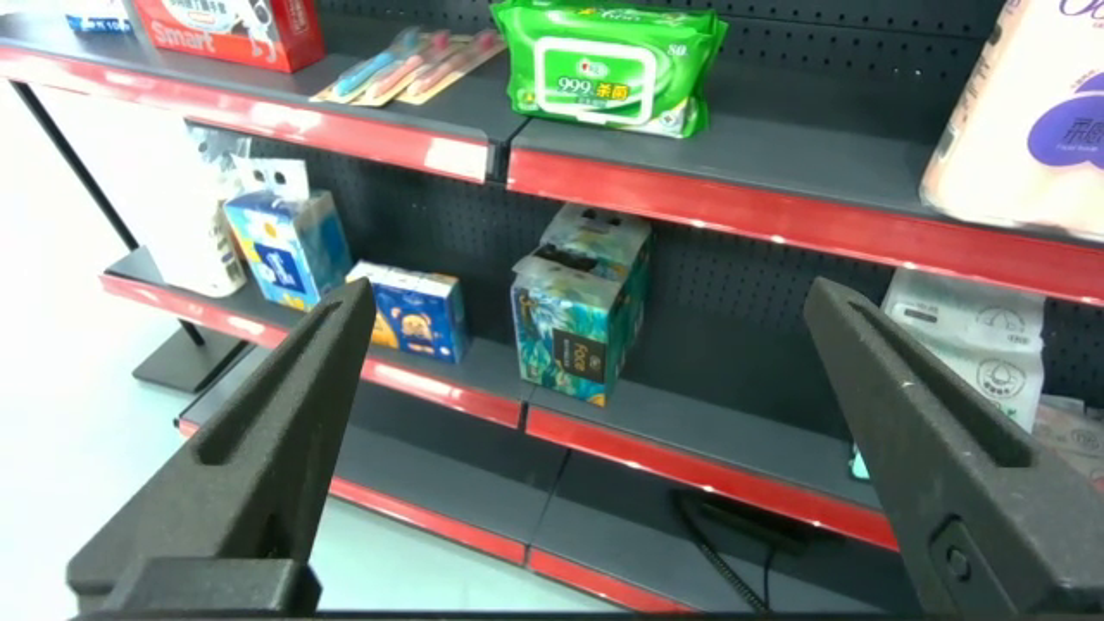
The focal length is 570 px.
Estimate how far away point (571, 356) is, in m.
0.743
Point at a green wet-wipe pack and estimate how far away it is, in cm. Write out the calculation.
Position in the image: (611, 61)
Edge pixels: (510, 59), (705, 75)
Size in the image = sqrt((705 - 510)^2 + (75 - 59)^2) = 196 px
Physical size ≈ 18.0 cm
Depth = focal length * physical size / size in the image = 570 * 18.0 / 196 = 52.3 cm
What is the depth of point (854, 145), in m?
0.530
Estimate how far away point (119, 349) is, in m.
1.396
